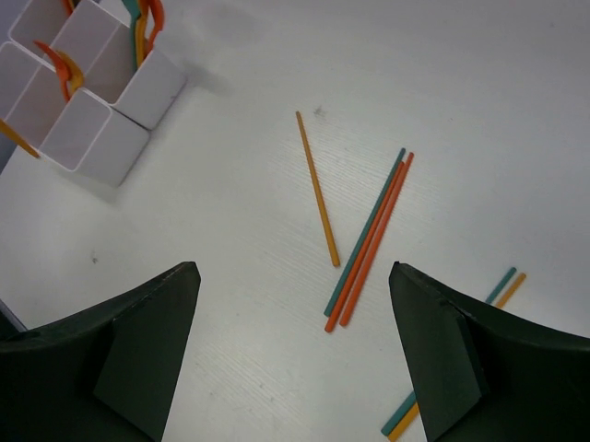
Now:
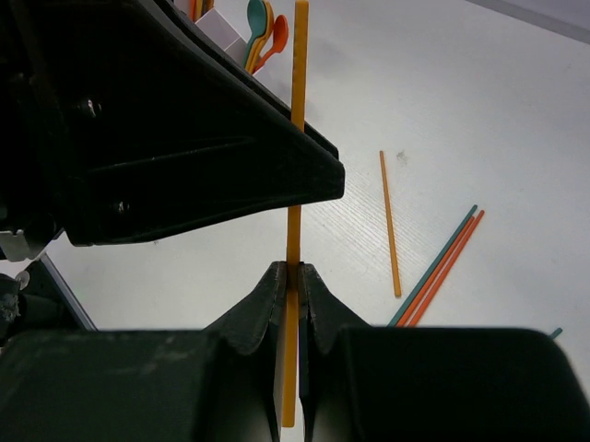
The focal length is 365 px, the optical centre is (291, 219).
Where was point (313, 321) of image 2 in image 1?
on the gripper
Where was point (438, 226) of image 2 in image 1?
[367, 181]
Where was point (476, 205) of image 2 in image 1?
[403, 149]
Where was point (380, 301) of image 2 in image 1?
[318, 275]
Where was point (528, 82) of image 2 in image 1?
out of view
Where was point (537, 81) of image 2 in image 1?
out of view
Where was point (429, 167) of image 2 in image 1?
[349, 117]
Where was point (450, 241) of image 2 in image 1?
[382, 194]
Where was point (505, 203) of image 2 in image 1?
[435, 138]
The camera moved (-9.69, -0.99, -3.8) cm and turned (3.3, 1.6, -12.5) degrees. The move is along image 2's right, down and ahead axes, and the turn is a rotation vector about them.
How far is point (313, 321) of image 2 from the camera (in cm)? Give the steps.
Same point in image 1: it moves with the camera, so can't triangulate
Depth ≈ 8.3 cm
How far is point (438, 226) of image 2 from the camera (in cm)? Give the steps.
Same point in image 1: (367, 181)
Lens distortion: small
Corrected for the turn = (367, 181) rotated by (-3.3, -1.6, 12.5) degrees = (360, 218)
Disparity in x = 360 - 438 = -78 px
Pixels from centre = 360 - 291 = 69 px
Depth = (focal length * move right - pixels from centre * move ahead) / disparity = (365 * (-9.69) - 69 * (-3.8)) / (-78) = (-3536.85 - (-262.2)) / (-78) = -3274.65 / (-78) = 42.0 cm
